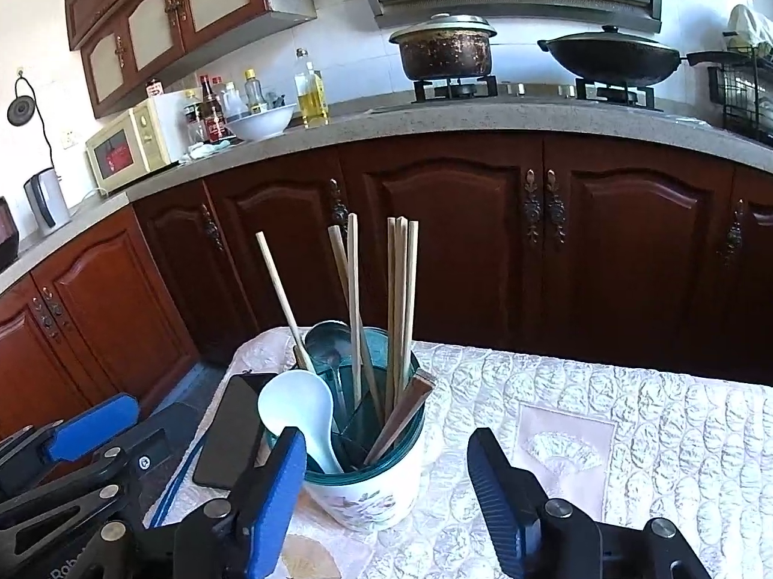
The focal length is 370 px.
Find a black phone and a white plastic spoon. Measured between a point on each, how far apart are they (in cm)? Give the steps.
Black phone: pixel (231, 433), depth ≈ 40.2 cm
White plastic spoon: pixel (297, 403), depth ≈ 26.3 cm
Difference across the image ≈ 13.1 cm
Depth difference = 40.2 - 26.3 = 13.9 cm
Total distance = sqrt(difference across the image^2 + depth difference^2) = sqrt(13.1^2 + 13.9^2) = 19.1 cm
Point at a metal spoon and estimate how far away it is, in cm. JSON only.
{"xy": [327, 340], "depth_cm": 29.0}
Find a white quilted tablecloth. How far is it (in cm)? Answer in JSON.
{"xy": [648, 457], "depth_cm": 27.7}
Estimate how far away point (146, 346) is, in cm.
111.6
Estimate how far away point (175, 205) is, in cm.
90.4
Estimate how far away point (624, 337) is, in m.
0.702
